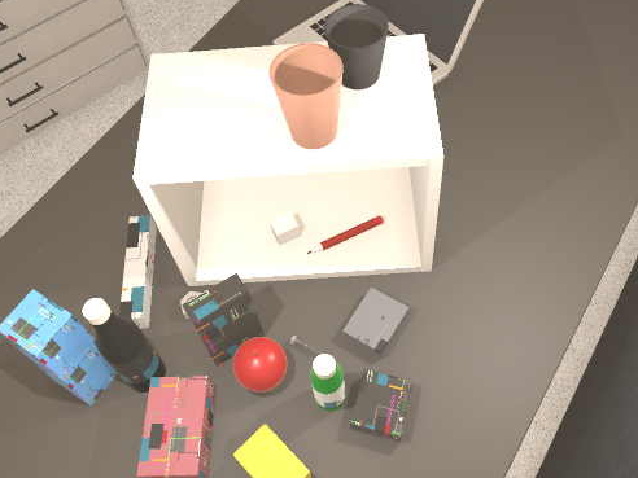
Looking through the camera, the box at (59, 346) is about 93.3 centimetres away.
The distance from the camera to the sponge at (272, 466) is 96.7 centimetres.
Out of the bottle at (123, 346) and pixel (503, 231), closest to the camera is the bottle at (123, 346).
